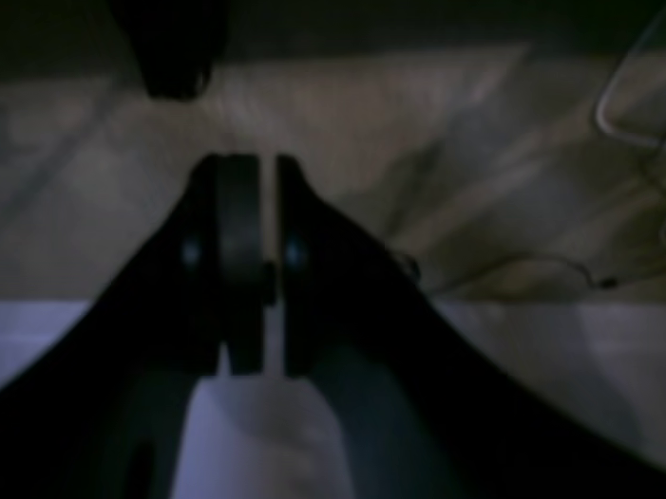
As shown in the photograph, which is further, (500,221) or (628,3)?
(500,221)

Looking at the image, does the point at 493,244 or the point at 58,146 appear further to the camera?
the point at 493,244

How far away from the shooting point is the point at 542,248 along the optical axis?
1.027 m

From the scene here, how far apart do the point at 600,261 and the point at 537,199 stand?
10.02 inches

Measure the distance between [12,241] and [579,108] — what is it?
98.6cm

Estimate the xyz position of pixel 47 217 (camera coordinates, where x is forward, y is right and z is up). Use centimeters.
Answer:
(88.7, -52.0, 5.7)

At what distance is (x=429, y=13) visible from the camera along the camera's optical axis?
24.13 inches

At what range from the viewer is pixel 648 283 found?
1141 millimetres

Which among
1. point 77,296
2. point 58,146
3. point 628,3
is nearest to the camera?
point 628,3

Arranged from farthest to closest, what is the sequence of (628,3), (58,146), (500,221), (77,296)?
(77,296), (500,221), (58,146), (628,3)

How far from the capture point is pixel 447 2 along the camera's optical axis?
1.981 feet

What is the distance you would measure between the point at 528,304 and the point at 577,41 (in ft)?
2.219

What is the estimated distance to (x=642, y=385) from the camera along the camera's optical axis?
3.813ft

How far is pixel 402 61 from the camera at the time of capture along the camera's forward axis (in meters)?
0.665

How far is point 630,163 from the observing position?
0.850m

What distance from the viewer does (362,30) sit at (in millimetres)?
623

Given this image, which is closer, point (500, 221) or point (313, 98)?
point (313, 98)

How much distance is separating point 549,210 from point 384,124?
361 mm

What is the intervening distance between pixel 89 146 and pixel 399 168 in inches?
18.84

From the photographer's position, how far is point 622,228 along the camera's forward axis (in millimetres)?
985

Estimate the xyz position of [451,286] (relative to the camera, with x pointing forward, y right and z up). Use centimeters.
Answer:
(113.4, 24.2, -7.5)

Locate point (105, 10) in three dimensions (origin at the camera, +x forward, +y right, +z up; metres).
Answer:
(0.573, -0.267, 0.281)

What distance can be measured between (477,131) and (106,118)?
533 millimetres
